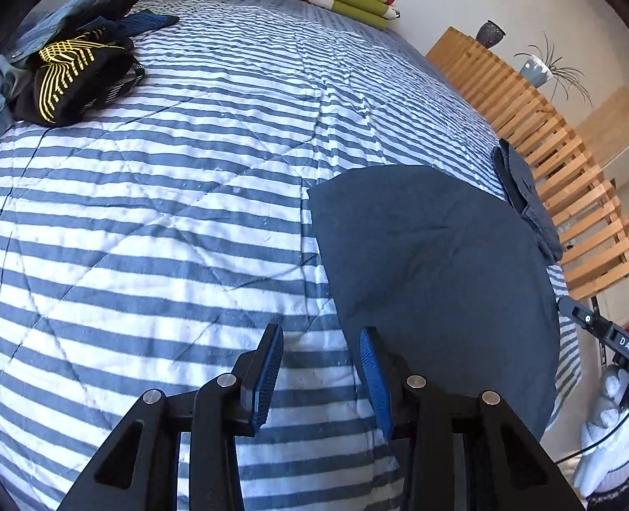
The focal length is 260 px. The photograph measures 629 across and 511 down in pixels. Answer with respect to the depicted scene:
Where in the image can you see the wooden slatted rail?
(562, 154)

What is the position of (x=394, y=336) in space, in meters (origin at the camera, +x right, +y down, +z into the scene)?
(0.050, 0.050, 0.149)

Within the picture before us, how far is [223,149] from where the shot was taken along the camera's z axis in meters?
0.18

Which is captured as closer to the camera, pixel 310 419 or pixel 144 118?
pixel 310 419

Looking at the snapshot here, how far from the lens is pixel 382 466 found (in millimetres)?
116

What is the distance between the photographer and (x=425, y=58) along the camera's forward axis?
0.99m

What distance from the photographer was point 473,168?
35.8 centimetres

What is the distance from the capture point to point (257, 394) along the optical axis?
70mm

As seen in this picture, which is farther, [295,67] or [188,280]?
[295,67]

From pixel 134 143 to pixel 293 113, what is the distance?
15.4 centimetres

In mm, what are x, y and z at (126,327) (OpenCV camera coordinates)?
(-98, 37, 103)

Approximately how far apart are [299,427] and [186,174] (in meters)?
0.17

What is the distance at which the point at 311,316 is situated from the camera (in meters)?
0.15

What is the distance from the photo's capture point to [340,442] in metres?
0.12

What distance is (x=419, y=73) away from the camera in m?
0.56

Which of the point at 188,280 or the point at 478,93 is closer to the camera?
the point at 188,280

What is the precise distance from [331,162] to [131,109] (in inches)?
7.68

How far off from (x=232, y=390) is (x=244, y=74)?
0.986ft
